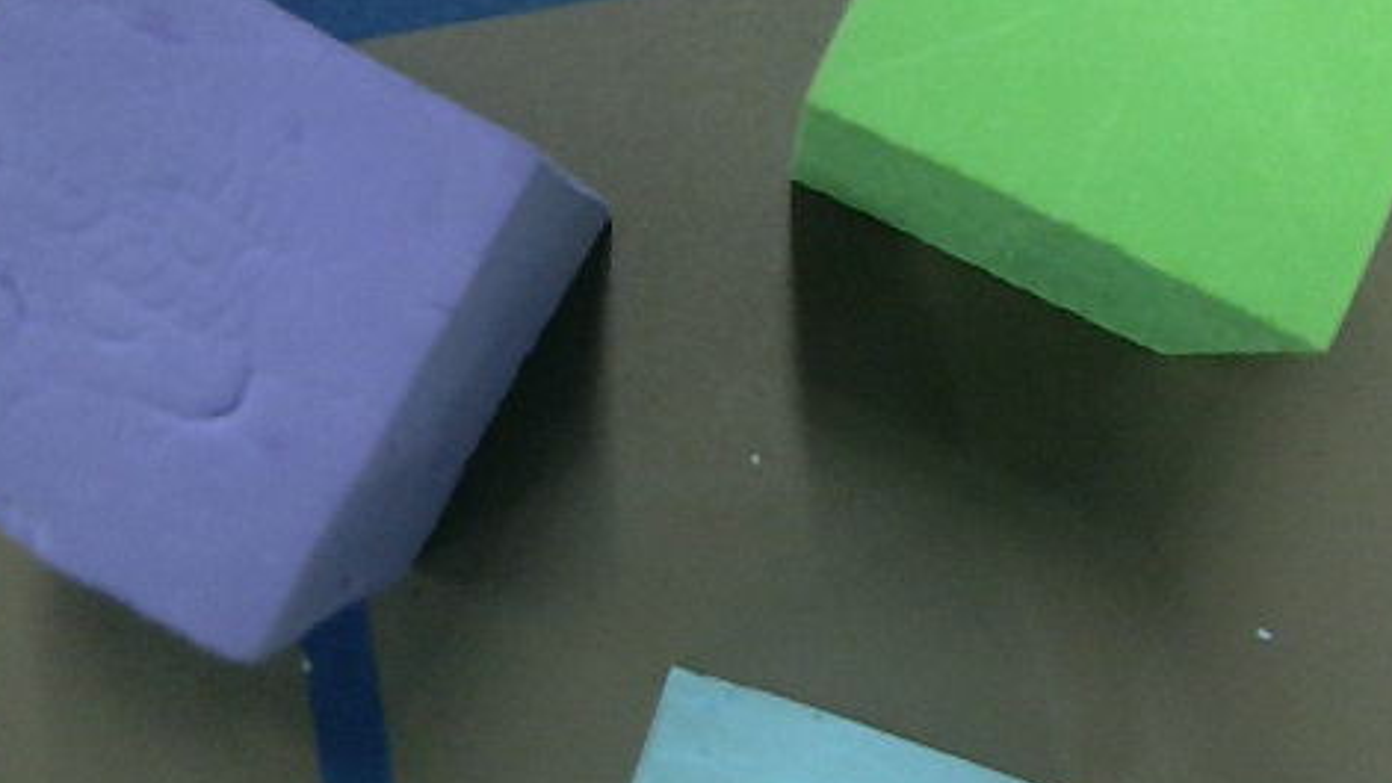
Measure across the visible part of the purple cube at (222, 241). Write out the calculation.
Physical span ≈ 6.0 cm
Endpoints: (48, 560), (332, 42)
Apparent span = √((332 - 48)² + (560 - 42)²) = 591 px
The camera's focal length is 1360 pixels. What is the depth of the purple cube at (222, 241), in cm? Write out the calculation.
Depth = focal length × physical span / apparent span = 1360 × 6.0 / 591 = 13.8 cm
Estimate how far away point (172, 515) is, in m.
0.138
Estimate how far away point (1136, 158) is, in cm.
14.0
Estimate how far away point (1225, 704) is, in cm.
19.7
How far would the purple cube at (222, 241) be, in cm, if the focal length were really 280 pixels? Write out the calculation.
Depth = focal length × physical span / apparent span = 280 × 6.0 / 591 = 2.8 cm
